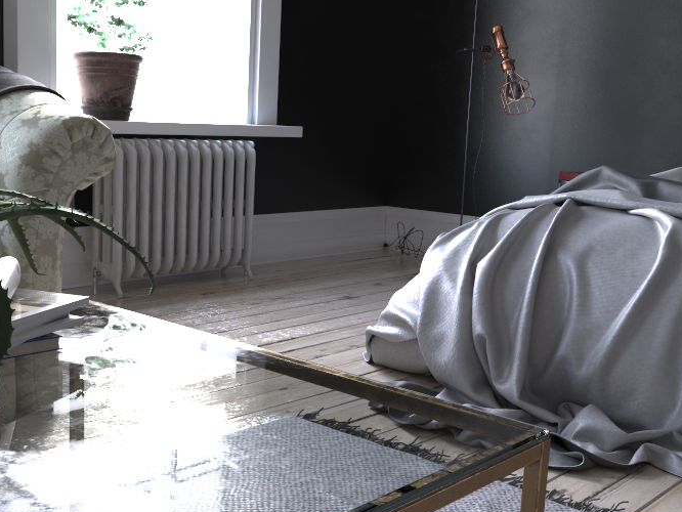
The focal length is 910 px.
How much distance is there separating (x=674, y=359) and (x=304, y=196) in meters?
3.75

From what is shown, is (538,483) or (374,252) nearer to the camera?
(538,483)

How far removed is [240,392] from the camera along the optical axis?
1.29m

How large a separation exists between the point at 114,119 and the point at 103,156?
1783 millimetres

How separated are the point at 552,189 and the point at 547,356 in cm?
326

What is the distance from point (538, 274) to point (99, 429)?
2212 millimetres

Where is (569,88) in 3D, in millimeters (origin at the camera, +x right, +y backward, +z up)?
(1473, -6001, 1082)

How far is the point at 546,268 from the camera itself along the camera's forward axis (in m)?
3.15

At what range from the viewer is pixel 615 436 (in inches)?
107

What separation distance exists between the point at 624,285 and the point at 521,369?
426mm

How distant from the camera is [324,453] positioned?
108 cm

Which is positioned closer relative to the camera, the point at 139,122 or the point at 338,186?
the point at 139,122

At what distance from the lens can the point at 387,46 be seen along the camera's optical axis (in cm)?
677

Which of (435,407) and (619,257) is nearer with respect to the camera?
(435,407)

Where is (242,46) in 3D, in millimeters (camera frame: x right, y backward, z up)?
(-611, -5582, 1292)

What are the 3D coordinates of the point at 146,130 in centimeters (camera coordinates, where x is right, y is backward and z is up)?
(-104, -479, 67)

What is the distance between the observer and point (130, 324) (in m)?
1.67

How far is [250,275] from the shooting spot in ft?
17.7

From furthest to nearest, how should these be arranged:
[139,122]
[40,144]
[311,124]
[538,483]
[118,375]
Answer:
[311,124] > [139,122] > [40,144] > [118,375] > [538,483]

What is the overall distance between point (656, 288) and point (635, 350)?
0.21 meters

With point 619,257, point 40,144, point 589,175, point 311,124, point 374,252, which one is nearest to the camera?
point 40,144

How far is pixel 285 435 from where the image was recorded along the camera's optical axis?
1.13m

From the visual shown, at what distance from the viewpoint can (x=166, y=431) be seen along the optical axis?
111 cm
